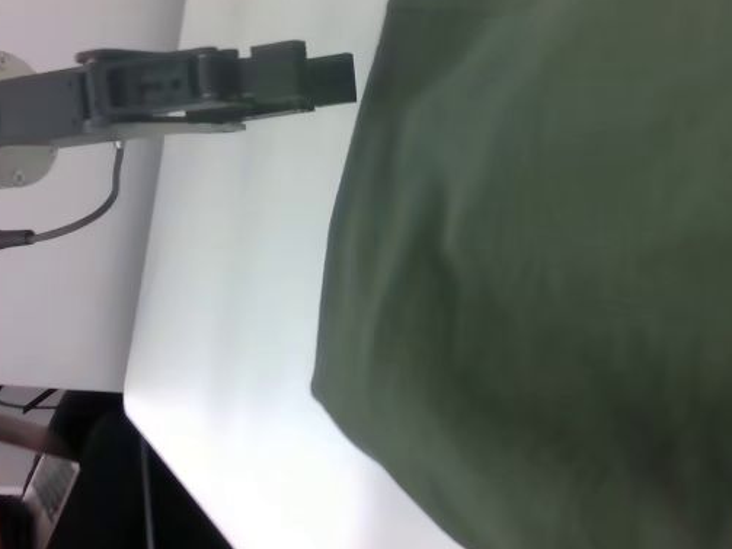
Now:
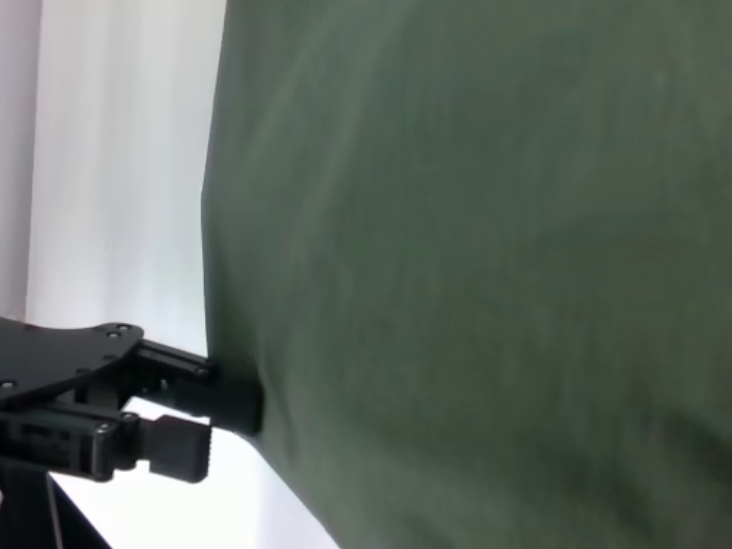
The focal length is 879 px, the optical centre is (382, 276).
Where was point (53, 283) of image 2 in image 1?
[164, 266]
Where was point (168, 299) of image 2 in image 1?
[276, 287]
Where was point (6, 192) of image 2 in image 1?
[125, 182]
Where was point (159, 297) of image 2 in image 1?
[267, 285]
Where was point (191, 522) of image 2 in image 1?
[281, 487]
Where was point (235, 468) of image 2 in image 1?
[327, 440]
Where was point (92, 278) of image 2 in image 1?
[203, 265]
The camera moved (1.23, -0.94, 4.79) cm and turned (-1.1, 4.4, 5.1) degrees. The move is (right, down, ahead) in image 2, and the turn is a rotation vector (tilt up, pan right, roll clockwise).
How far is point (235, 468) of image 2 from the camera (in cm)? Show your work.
Match in image 1: (327, 440)
Lens distortion: small
With the camera's turn undone = (327, 440) rotated by (1.1, -4.4, -5.1) degrees = (273, 431)
Parallax in x = 273 - 235 = 38 px
Pixels from centre = 273 - 382 = -109 px
Depth = (focal length · move right - pixels from centre · move ahead) / parallax = (879 · 1.23 - (-109) · 4.79) / 38 = (1081.17 - (-522.11)) / 38 = 1603.28 / 38 = 42.2 cm
